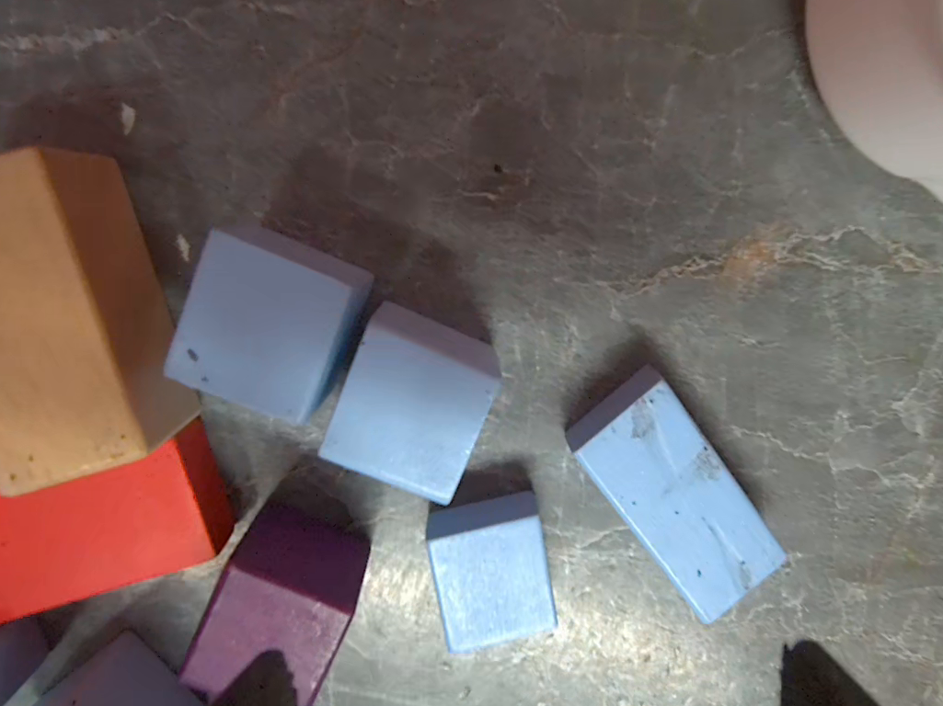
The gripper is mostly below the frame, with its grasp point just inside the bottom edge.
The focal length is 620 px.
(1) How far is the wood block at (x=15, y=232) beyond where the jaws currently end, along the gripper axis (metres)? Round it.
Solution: 0.05 m ahead.
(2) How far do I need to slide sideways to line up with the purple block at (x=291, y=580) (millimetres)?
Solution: Estimate: 55 mm to the left.
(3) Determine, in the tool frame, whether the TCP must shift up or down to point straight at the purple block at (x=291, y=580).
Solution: It's down in the gripper's frame.
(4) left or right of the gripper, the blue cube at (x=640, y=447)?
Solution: Easy: right.
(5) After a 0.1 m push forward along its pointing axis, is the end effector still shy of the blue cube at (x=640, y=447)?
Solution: no
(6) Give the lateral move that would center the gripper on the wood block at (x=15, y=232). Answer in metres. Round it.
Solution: Just about 0.10 m to the left.
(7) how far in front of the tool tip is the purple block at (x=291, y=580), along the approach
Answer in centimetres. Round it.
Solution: 4 cm in the pointing direction.
